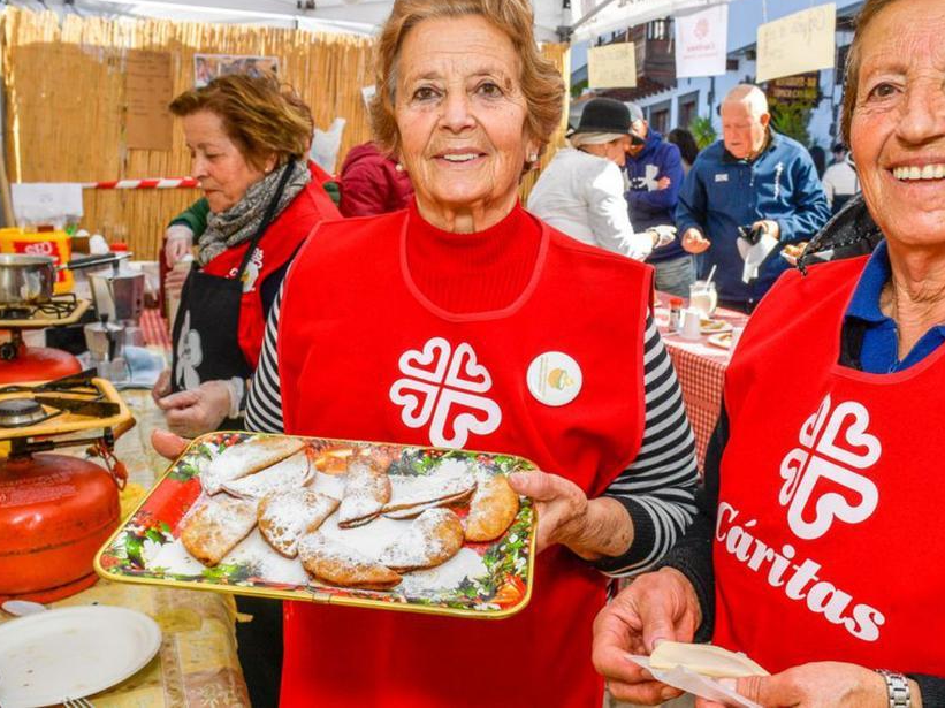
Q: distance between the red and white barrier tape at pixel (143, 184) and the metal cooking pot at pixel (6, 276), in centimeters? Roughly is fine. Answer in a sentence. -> The distance separating the red and white barrier tape at pixel (143, 184) and the metal cooking pot at pixel (6, 276) is roughly 296cm.
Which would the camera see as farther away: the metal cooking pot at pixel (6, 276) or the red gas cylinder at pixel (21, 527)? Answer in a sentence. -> Comparing the metal cooking pot at pixel (6, 276) with the red gas cylinder at pixel (21, 527), the object at greater depth is the metal cooking pot.
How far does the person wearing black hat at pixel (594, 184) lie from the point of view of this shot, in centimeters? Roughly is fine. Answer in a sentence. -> The distance from the camera to the person wearing black hat at pixel (594, 184) is 348cm.
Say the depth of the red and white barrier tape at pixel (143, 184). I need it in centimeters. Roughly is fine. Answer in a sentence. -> From the lens, the red and white barrier tape at pixel (143, 184) is about 477cm away.
